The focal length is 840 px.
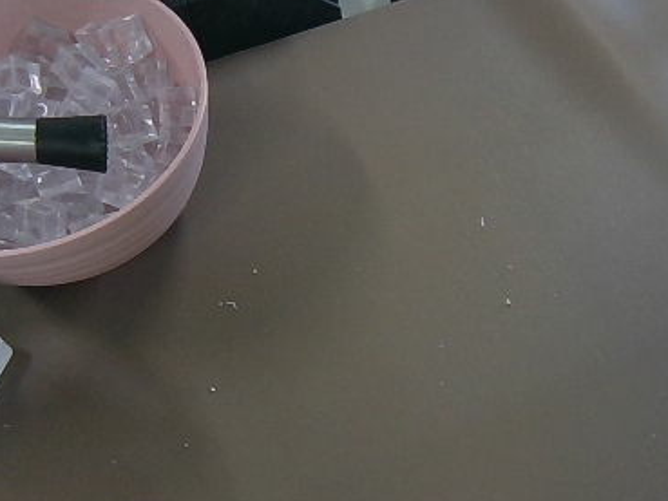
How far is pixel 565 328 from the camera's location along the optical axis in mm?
490

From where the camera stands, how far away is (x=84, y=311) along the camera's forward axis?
0.52 metres

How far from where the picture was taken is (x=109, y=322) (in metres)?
0.52

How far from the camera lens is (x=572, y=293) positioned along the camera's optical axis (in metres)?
0.50

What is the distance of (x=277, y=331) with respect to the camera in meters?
0.50

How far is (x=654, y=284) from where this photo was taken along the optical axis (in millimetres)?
500

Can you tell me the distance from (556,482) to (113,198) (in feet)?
0.99

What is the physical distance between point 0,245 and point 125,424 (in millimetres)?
125

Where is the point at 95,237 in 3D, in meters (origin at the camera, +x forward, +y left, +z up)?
(0.464, 0.126, 0.006)

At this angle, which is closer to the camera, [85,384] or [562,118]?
[85,384]

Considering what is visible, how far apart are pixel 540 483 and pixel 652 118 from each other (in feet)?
0.90

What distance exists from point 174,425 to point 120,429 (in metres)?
0.03

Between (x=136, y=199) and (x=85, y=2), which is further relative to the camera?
(x=85, y=2)

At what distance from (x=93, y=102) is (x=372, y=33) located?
20.6 cm

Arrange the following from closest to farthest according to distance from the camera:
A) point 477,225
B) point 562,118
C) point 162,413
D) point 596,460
point 596,460 → point 162,413 → point 477,225 → point 562,118

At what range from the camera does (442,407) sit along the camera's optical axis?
0.47m

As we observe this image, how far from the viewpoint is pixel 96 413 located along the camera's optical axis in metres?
0.49

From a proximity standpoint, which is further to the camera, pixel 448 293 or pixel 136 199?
pixel 448 293

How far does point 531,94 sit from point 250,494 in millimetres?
330

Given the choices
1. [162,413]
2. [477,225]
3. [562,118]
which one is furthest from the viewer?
[562,118]

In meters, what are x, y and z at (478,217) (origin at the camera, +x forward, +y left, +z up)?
(0.535, -0.093, 0.021)

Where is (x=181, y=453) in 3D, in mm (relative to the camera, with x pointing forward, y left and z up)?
(471, 83, -112)

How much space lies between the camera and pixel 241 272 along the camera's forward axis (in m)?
0.53
